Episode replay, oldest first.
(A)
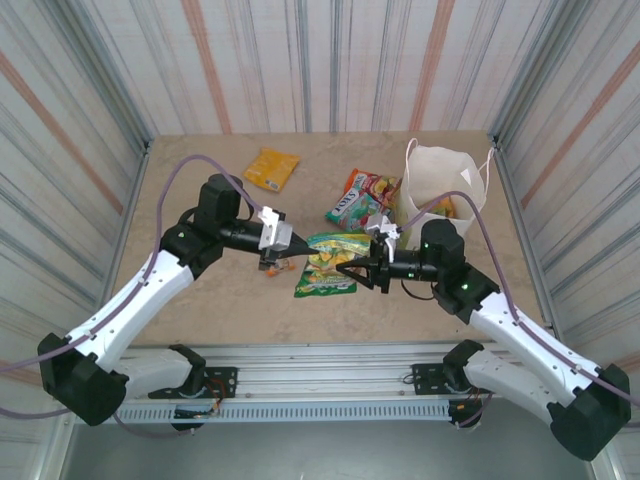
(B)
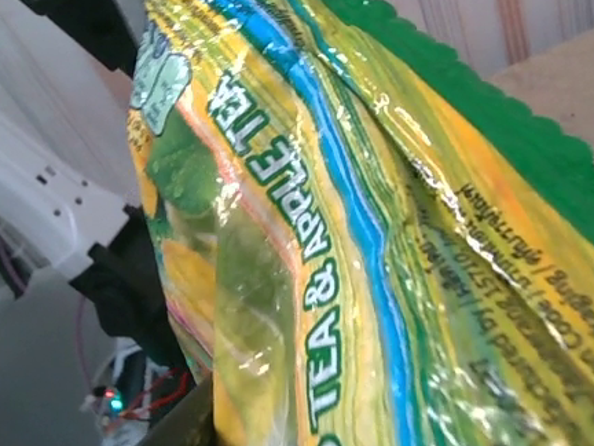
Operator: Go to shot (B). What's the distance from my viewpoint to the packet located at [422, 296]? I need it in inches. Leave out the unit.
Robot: 2.5
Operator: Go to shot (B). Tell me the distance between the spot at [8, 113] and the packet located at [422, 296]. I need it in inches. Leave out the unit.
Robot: 29.8
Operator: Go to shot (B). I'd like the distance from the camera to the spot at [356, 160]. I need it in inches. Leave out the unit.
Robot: 2.9
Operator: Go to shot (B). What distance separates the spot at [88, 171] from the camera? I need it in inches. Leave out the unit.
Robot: 30.1
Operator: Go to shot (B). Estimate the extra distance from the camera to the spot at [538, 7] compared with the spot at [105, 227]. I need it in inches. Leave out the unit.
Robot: 11.8
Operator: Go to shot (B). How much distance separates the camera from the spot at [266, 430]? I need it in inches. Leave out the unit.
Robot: 3.0
